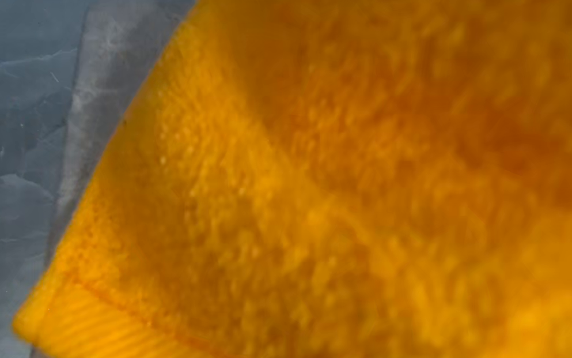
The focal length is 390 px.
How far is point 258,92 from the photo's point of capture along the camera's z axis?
71 millimetres

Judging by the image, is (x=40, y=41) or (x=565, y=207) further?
(x=40, y=41)

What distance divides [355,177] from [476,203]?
16 millimetres

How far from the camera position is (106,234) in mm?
72

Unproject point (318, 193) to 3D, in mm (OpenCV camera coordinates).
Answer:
(5, 3, 66)

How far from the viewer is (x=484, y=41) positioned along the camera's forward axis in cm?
6.2

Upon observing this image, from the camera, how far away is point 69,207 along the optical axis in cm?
7.5

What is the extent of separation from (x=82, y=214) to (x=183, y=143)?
0.086ft

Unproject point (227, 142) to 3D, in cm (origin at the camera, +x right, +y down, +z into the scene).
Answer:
(-1.1, -0.6, 7.1)

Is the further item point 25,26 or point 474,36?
point 25,26

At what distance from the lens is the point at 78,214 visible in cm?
7.3

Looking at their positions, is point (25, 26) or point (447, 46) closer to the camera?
point (447, 46)

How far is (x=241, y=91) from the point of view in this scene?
72mm

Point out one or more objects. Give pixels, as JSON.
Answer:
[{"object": "cloth", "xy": [403, 234]}]

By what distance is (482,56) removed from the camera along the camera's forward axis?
0.062m

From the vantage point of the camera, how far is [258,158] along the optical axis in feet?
0.227

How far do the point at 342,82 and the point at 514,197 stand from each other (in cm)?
2.8

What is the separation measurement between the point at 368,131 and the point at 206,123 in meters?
0.028
